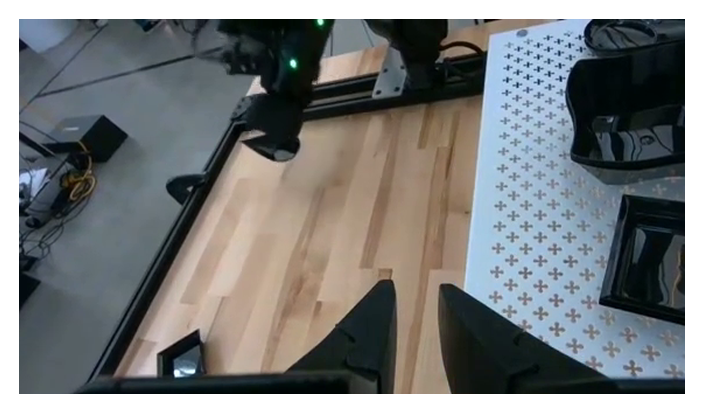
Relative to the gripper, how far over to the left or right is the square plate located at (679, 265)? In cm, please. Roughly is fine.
Right: 13cm
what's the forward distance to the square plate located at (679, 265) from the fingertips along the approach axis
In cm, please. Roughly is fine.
About 7cm
